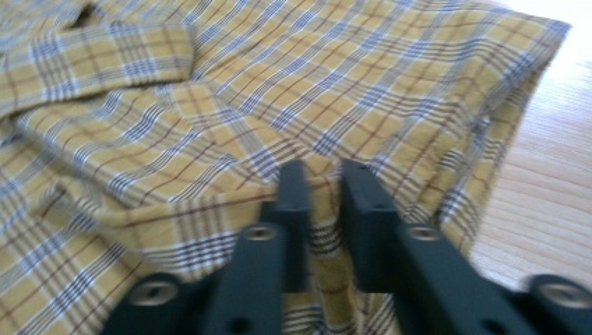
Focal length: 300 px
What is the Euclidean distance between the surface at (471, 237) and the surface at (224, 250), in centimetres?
I get 10.5 centimetres.
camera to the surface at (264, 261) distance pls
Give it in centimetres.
I'd say 6.1 centimetres.
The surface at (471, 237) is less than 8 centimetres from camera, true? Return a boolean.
false
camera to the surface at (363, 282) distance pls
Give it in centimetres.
The surface at (363, 282) sits about 7.9 centimetres away.
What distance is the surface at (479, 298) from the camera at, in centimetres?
Somewhere near 5.1 centimetres.
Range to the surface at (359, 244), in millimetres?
Roughly 77 millimetres from the viewpoint.
